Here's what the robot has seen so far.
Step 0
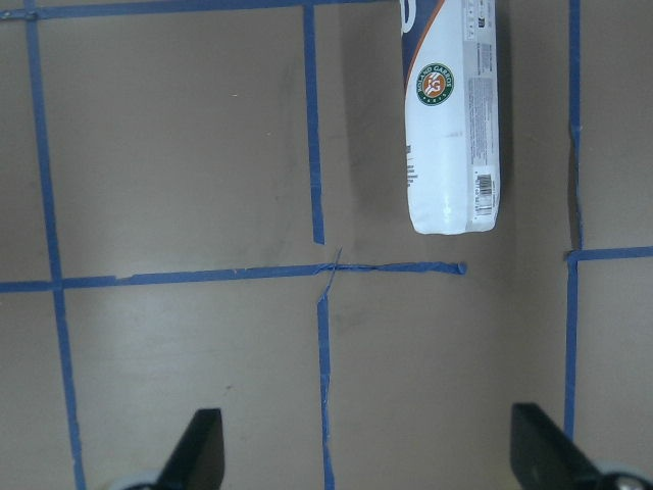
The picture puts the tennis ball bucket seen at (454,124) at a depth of 35.8 centimetres.
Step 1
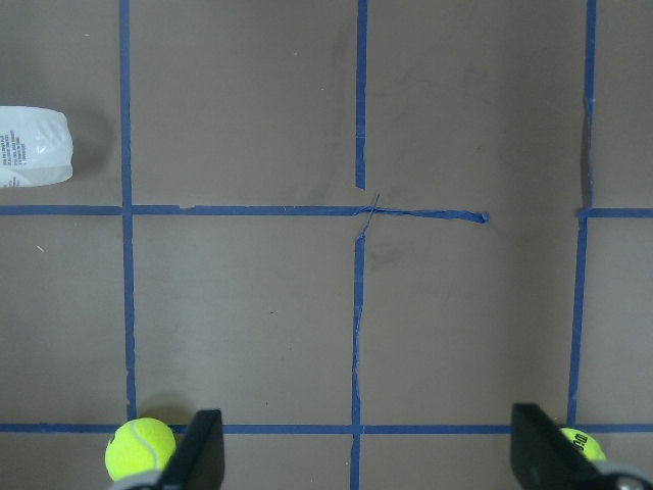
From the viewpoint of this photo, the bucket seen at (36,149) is 42.1 centimetres away.
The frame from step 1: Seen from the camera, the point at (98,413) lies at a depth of 51.0 centimetres.
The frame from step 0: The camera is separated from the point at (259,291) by 44.2 centimetres.
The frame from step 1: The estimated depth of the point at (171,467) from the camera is 11.2 centimetres.
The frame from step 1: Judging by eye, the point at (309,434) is 51.5 centimetres from the camera.
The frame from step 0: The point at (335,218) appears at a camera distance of 43.6 centimetres.
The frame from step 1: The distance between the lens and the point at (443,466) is 52.0 centimetres.
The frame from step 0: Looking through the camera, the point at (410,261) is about 44.2 centimetres away.
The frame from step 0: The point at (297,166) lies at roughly 43.0 centimetres from the camera.
